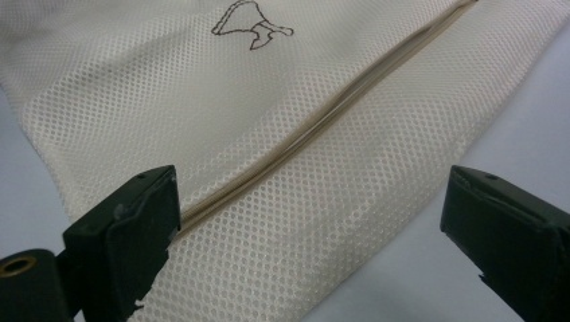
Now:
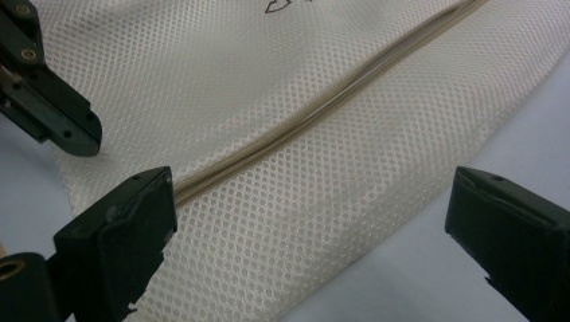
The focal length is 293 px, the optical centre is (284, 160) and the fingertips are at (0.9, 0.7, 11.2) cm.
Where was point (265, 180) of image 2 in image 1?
[256, 208]
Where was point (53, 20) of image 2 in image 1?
[58, 77]
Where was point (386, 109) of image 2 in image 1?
[366, 130]
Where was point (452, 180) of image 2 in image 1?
[443, 184]
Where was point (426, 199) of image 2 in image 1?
[411, 213]
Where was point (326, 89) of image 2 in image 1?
[308, 116]
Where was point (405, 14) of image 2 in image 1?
[378, 39]
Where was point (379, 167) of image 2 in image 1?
[362, 186]
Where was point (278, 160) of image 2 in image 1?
[268, 188]
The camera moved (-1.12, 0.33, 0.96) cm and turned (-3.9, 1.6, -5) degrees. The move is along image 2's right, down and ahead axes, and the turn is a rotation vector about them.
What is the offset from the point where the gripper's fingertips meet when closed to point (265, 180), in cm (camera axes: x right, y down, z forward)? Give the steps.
Same point in image 1: (256, 208)
Lens distortion: small
With the camera's turn undone = (256, 208) rotated by (3.9, -1.6, 5) degrees = (245, 185)
Disparity in x = 245 − 265 = -20 px
Pixels from centre = 245 − 284 = -39 px
Depth = (focal length × move right − pixels from centre × move ahead) / disparity = (293 × (-1.12) − (-39) × 0.96) / (-20) = (-328.16 − (-37.44)) / (-20) = -290.72 / (-20) = 14.5 cm
Right of the camera = (x − centre x) × depth / focal length = (265 − 284) × 14.5 / 293 = -0.9 cm
Down from the camera = (y − centre y) × depth / focal length = (180 − 160) × 14.5 / 293 = 1.0 cm
Offset = (right, down, depth) − fingertips = (-0.9, 1.0, 14.5) − (0.9, 0.7, 11.2) = (-1.8, 0.3, 3.3) cm
Would the fingertips close on that exact spot? no
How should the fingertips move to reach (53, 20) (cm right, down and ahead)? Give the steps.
Same point in image 1: (58, 77)
Lens distortion: small
With the camera's turn undone = (58, 77) rotated by (3.9, -1.6, 5) degrees = (48, 32)
Disparity in y = 32 − 20 = 12 px
Pixels from centre = 32 − 160 = -128 px
Depth = (focal length × move down − pixels from centre × move ahead) / disparity = (293 × 0.33 − (-128) × 0.96) / 12 = (96.69 − (-122.88)) / 12 = 219.57 / 12 = 18.3 cm
Right of the camera ≈ -14.6 cm
Down from the camera ≈ -8.8 cm
Offset = (right, down, depth) − fingertips = (-14.6, -8.8, 18.3) − (0.9, 0.7, 11.2) = (-15.5, -9.5, 7.1) cm
Would the fingertips close on that exact spot? no
